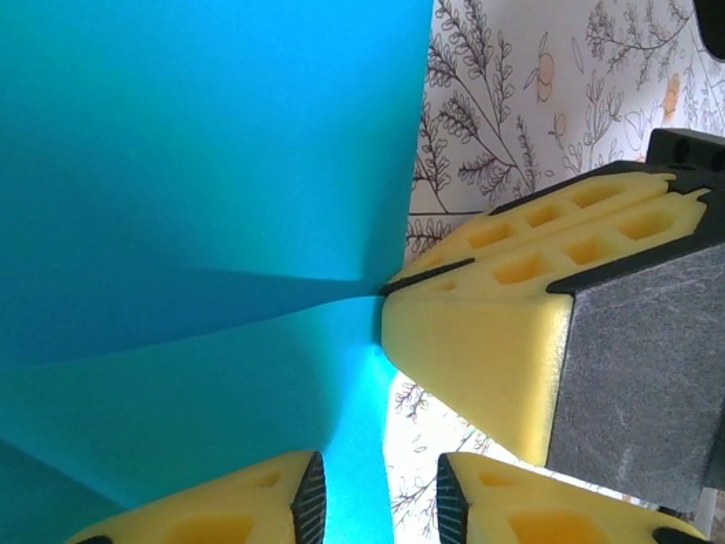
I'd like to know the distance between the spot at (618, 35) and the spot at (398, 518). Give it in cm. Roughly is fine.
Roughly 18cm.
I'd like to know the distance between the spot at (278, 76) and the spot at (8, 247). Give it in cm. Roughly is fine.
Roughly 5cm.
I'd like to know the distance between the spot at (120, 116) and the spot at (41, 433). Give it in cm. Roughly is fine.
Roughly 5cm.
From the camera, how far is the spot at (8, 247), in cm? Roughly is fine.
Around 7cm.
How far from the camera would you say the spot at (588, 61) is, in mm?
Depth: 177mm.
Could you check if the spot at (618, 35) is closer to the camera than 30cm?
yes
